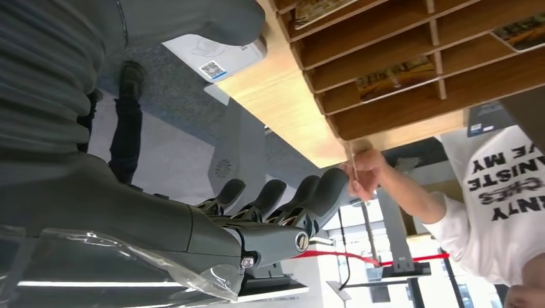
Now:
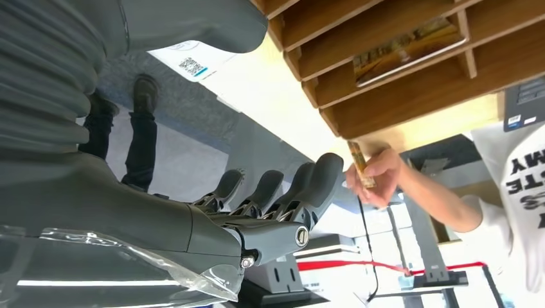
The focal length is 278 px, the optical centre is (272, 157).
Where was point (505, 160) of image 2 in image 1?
[468, 161]
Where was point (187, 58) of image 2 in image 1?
[211, 63]
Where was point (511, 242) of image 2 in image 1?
[469, 233]
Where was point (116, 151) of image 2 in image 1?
[98, 136]
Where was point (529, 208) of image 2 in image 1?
[485, 203]
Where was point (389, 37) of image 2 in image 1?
[385, 66]
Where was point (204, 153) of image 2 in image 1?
[188, 142]
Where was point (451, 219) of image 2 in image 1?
[419, 211]
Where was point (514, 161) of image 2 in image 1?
[475, 162]
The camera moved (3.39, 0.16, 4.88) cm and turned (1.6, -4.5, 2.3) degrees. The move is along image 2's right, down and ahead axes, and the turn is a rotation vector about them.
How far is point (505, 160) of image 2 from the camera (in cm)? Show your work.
Match in image 1: (468, 161)
Lens distortion: small
With the camera's turn undone = (468, 161) rotated by (-1.6, 4.5, -2.3) degrees = (503, 160)
Parallax in x = 503 − 505 = -2 px, too small to triangulate
Depth by eye ≈ 68.4 cm
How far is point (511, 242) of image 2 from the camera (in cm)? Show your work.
Match in image 1: (469, 233)
Lens distortion: small
With the camera's turn undone = (469, 233) rotated by (-1.6, 4.5, -2.3) degrees = (509, 237)
Parallax in y = 237 − 242 = -5 px, too small to triangulate
Depth by eye ≈ 63.4 cm
